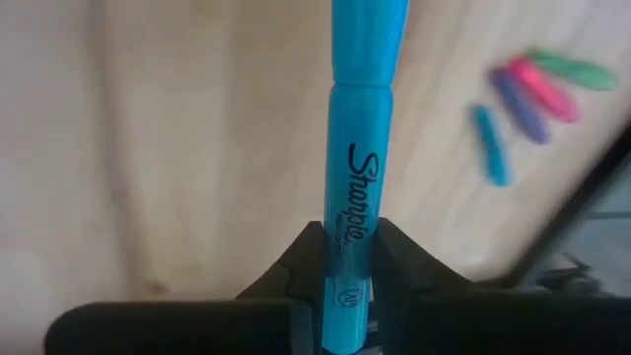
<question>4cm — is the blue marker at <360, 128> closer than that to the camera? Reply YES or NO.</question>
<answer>NO</answer>
